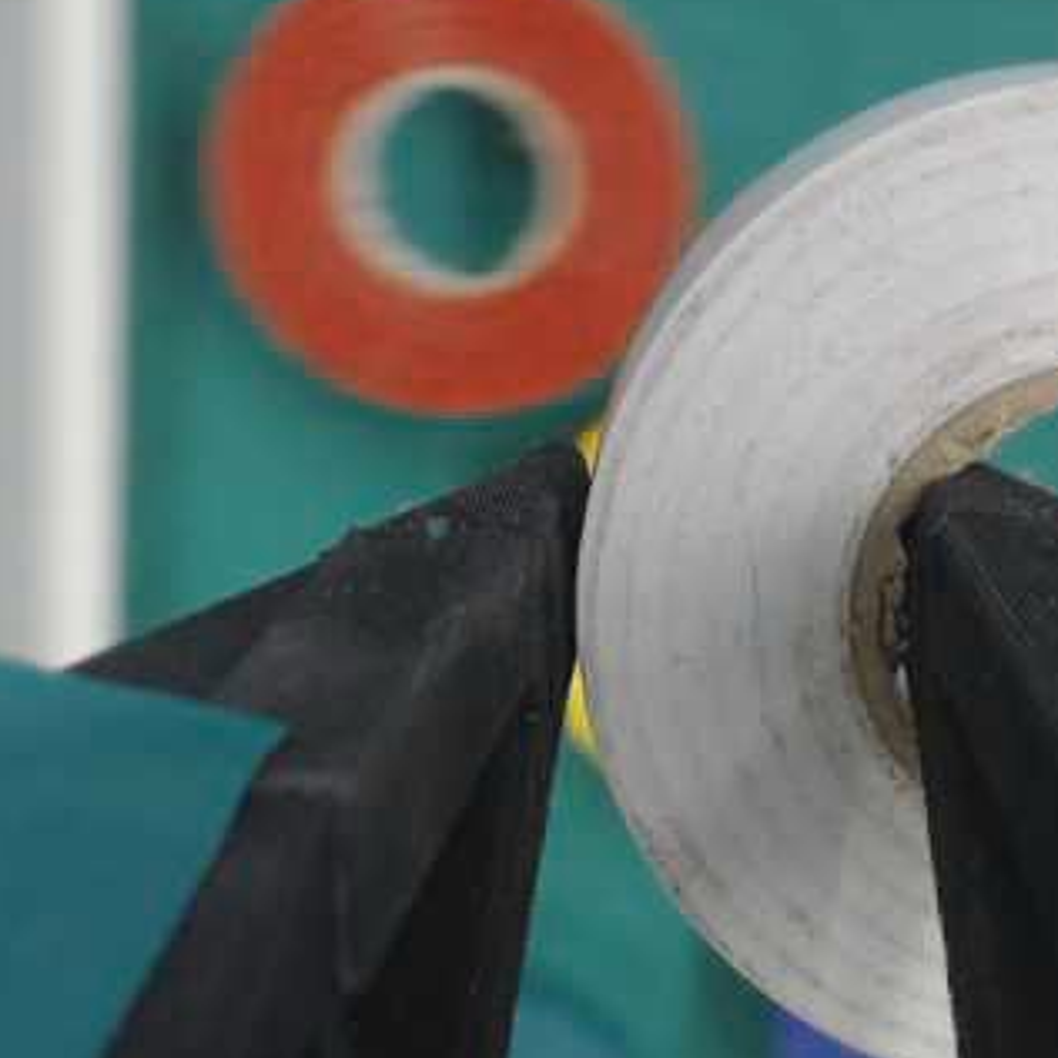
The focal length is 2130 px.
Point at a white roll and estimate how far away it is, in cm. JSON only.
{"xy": [1012, 246], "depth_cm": 14.3}
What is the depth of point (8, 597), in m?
0.37
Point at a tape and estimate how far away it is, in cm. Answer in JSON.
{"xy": [393, 329], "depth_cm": 34.6}
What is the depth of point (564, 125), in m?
0.34
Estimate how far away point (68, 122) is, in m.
0.33
